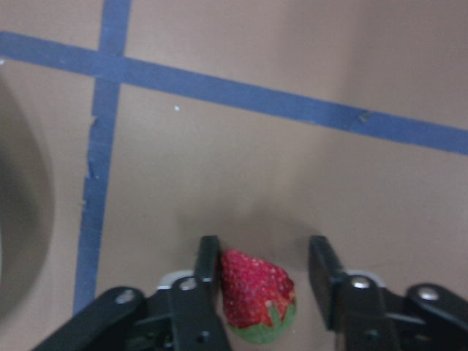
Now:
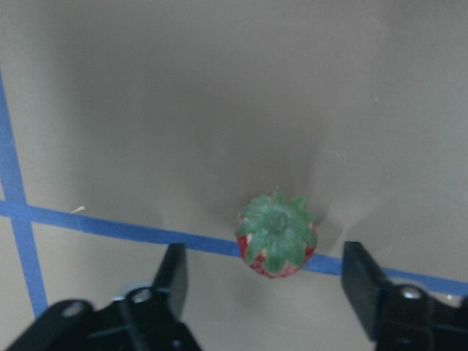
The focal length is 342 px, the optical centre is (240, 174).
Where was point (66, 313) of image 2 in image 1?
on the gripper
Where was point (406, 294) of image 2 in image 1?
on the gripper
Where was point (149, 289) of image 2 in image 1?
on the gripper
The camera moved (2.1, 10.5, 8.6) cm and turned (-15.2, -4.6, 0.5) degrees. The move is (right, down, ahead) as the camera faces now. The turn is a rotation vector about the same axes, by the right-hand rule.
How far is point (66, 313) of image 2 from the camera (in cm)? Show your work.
Same point in image 1: it moves with the camera, so can't triangulate
Depth by eye ≈ 9.6 cm
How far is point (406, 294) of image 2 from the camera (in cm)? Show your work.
Same point in image 1: it moves with the camera, so can't triangulate
Depth by eye ≈ 10.4 cm
